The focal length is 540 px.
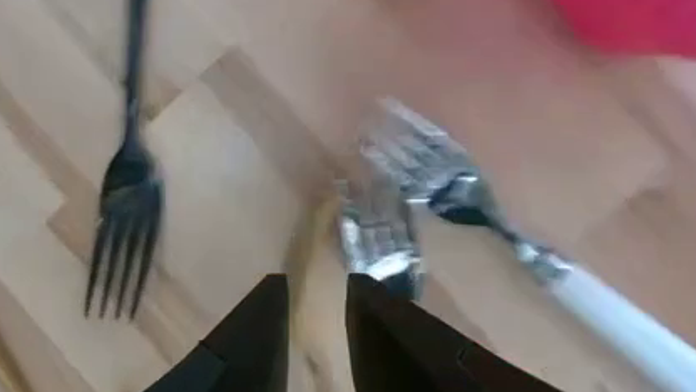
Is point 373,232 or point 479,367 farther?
point 373,232

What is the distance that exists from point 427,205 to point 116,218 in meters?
0.12

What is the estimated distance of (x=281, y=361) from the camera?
0.08 meters

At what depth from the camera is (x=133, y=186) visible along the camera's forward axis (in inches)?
7.71

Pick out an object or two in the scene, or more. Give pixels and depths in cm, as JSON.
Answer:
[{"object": "black fork", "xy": [127, 198], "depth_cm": 19.6}, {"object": "pale handle", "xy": [649, 342], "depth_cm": 19.3}]

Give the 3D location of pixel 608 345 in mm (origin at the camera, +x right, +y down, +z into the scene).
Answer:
(87, 51, 193)

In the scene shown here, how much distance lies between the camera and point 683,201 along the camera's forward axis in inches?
7.68

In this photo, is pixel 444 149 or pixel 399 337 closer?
pixel 399 337

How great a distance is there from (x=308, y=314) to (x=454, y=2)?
121 mm

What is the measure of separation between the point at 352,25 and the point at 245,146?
2.23 inches

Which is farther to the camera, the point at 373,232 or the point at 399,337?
the point at 373,232

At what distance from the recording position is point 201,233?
0.20 metres

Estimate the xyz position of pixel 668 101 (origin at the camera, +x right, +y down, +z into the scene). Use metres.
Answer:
(0.105, -0.031, 0.192)

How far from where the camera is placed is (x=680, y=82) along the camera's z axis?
19.2cm

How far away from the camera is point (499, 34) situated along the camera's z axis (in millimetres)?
191

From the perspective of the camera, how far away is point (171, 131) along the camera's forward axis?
19.4 cm

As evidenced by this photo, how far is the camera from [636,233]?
0.20 metres

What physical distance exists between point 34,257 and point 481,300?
0.17m
